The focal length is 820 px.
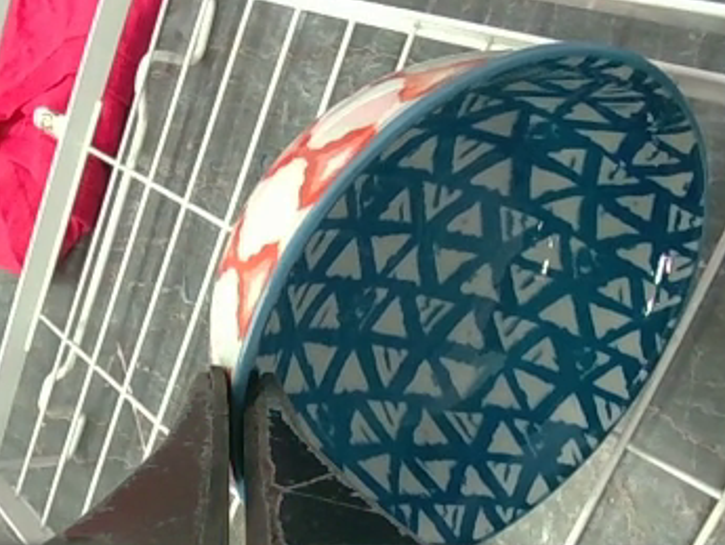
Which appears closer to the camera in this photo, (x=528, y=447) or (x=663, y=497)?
(x=528, y=447)

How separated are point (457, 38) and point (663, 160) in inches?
3.28

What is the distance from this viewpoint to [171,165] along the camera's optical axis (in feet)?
1.293

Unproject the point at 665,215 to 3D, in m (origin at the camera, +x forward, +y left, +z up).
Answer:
(0.200, -0.069, 0.013)

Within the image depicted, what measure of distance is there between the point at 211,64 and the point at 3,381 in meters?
0.182

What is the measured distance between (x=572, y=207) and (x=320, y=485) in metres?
0.126

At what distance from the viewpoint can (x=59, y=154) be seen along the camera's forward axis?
355mm

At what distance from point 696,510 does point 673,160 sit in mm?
106

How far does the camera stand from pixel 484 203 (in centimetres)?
19.3

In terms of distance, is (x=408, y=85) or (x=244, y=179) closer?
(x=408, y=85)

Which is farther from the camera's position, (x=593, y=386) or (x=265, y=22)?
(x=265, y=22)

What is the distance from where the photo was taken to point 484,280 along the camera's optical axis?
20.1 centimetres

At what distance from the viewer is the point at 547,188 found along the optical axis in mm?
196

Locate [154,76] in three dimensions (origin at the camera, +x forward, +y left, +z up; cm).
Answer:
(40.8, 10.5, 9.9)

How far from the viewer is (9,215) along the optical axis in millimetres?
437

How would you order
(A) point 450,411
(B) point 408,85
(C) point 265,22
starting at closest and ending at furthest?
(B) point 408,85
(A) point 450,411
(C) point 265,22

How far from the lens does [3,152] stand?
470 mm

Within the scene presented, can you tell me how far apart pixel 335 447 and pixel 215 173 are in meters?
0.218

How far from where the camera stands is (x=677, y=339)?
240 mm

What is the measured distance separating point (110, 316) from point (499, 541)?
236 mm

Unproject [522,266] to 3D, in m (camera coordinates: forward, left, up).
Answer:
(0.204, -0.038, 0.001)

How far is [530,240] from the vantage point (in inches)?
7.96

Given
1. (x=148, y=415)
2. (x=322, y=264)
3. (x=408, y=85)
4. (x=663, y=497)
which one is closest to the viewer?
(x=408, y=85)
